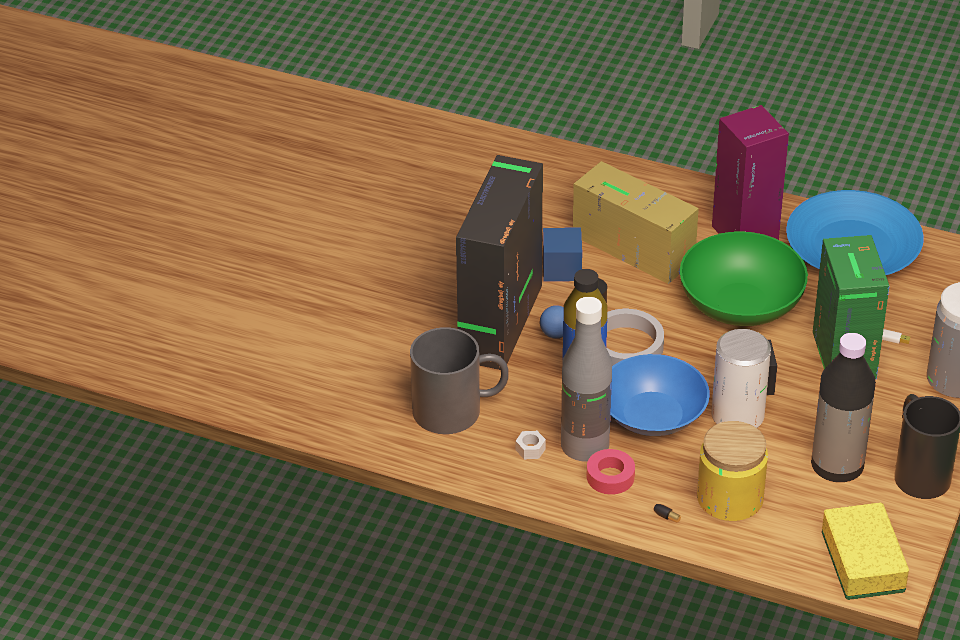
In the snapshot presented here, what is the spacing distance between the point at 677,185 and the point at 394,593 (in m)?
1.015

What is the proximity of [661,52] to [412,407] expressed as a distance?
2.274m

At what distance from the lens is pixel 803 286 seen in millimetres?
3175

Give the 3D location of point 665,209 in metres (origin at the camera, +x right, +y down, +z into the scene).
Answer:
(0.244, -0.145, 3.227)

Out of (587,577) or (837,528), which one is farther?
(587,577)

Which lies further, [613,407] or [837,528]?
[613,407]

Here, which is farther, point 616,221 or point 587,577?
point 587,577

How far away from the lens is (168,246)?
130.87 inches

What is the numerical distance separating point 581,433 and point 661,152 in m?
2.028

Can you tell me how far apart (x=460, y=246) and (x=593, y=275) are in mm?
167

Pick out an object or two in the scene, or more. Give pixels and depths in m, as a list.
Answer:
- nut (530,450): 3.010 m

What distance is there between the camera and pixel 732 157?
322.0 centimetres

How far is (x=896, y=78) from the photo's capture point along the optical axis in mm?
5117

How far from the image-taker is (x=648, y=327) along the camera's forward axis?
3.177 meters

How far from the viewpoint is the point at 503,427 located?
3061 mm

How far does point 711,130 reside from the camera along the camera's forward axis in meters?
4.993

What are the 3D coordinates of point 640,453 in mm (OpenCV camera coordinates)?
(198, 164, 3025)

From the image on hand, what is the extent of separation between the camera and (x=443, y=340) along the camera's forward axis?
10.032 ft
